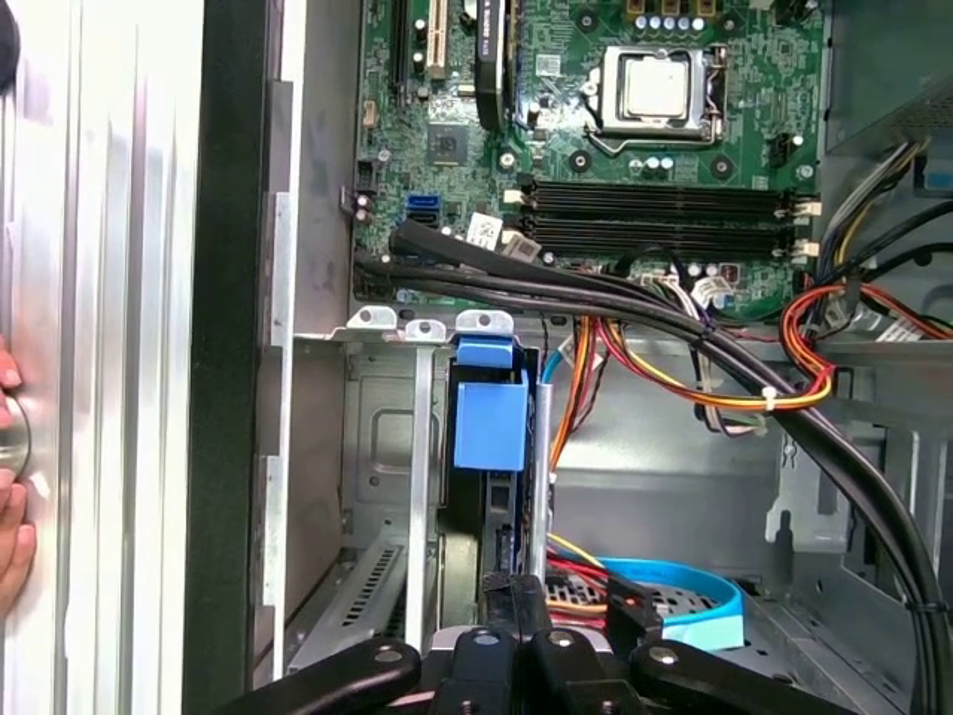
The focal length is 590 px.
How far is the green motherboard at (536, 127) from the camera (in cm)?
31.7
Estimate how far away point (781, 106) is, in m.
0.311
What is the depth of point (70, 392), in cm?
34.9
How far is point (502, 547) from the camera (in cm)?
18.5
